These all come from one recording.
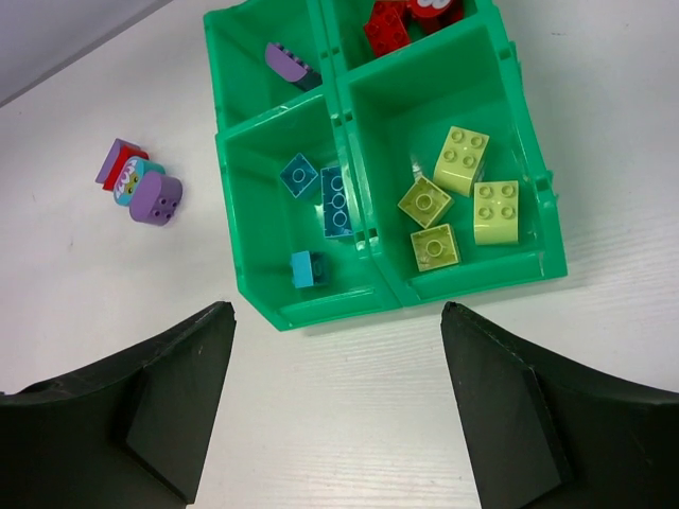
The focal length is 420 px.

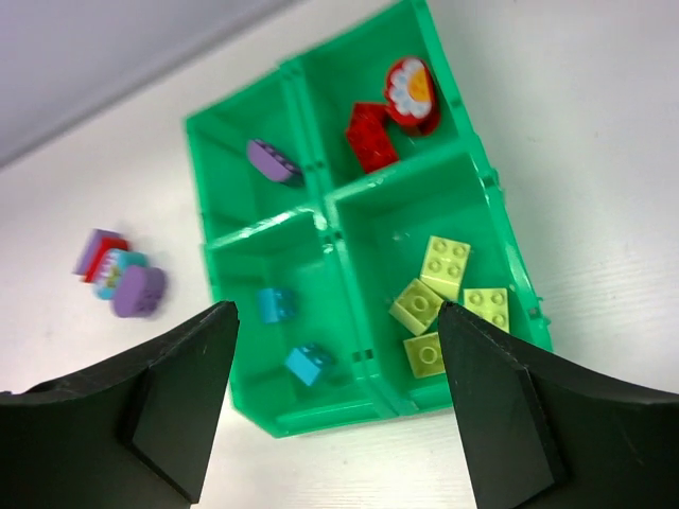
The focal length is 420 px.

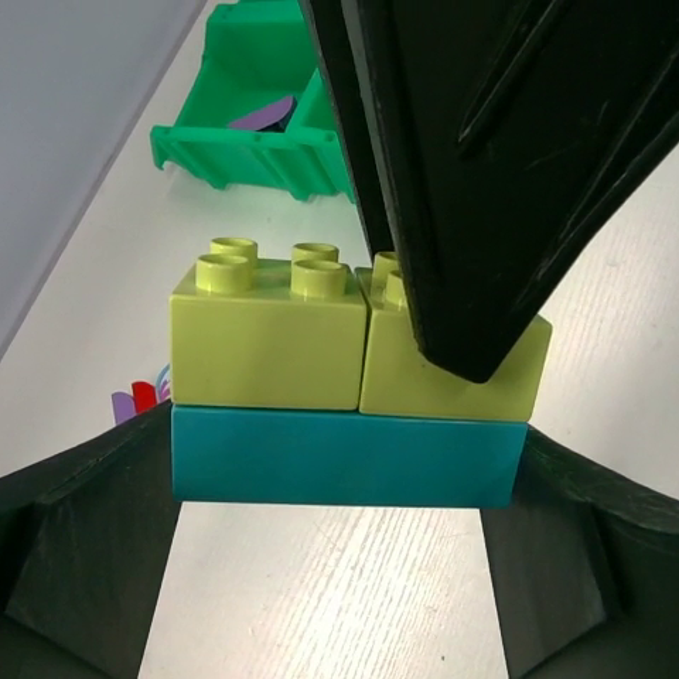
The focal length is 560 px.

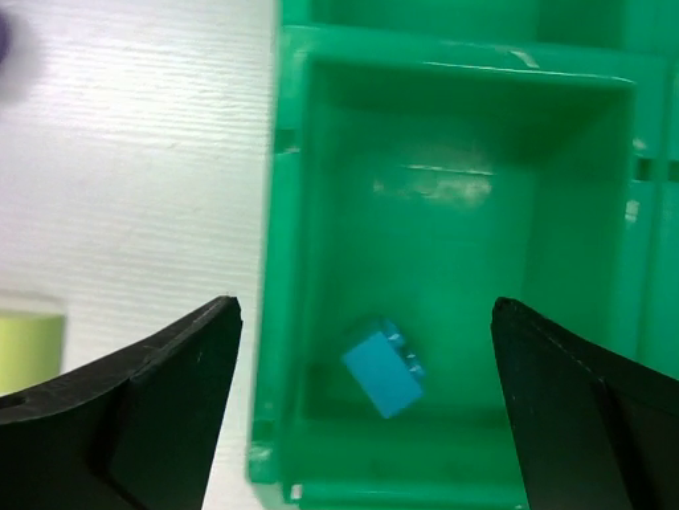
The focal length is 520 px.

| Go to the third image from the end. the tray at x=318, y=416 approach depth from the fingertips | 0.041 meters. |
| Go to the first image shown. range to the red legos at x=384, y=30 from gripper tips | 0.295 meters. |
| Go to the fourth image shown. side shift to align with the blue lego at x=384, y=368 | 0.008 meters right. |
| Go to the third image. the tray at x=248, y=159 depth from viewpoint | 0.420 meters. |
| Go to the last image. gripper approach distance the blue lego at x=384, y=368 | 0.013 meters. |
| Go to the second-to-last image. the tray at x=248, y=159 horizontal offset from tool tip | 0.072 meters left. |
